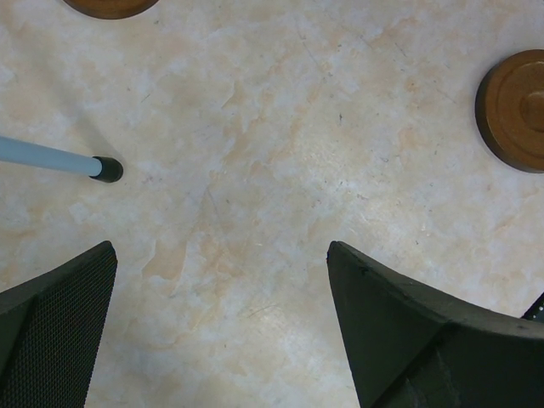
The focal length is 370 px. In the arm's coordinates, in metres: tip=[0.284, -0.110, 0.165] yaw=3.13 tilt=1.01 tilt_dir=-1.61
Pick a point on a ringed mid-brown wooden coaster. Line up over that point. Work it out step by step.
Ringed mid-brown wooden coaster: pixel (526, 91)
Spot straight below the gripper: (214, 253)
Error right in the image ≈ 0.275 m
Error up in the image ≈ 0.141 m
Image right, in the arm's axes = (cos(yaw), sin(yaw)) = (cos(3.13), sin(3.13)) = (-1.000, 0.012)
Image up, in the arm's axes = (-sin(yaw), cos(yaw)) = (-0.012, -1.000)
Move = error right × image right + error up × image up = 0.275 × (-1.000, 0.012) + 0.141 × (-0.012, -1.000) = (-0.277, -0.138) m
Goal = tip + move = (0.284, -0.110) + (-0.277, -0.138) = (0.007, -0.248) m
Distance to move = √((-0.277)² + (-0.138)²) = 0.309 m
Lined up before the move (within 0.02 m)? 0.309 ≥ 0.02, so no
